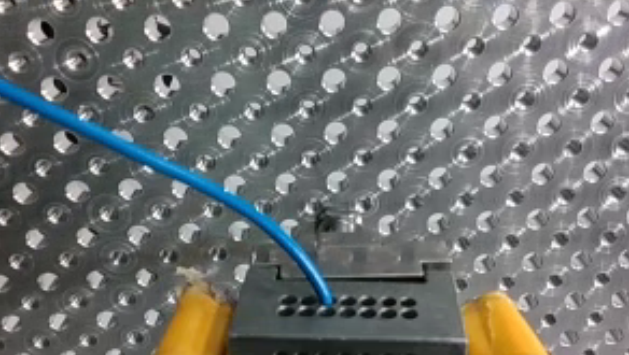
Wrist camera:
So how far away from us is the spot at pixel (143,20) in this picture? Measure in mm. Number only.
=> 230
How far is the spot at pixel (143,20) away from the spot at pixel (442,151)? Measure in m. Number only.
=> 0.118
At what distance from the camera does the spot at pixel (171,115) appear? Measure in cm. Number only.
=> 24.3
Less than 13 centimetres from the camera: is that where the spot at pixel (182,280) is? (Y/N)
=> N
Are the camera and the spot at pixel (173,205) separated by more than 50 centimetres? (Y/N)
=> N
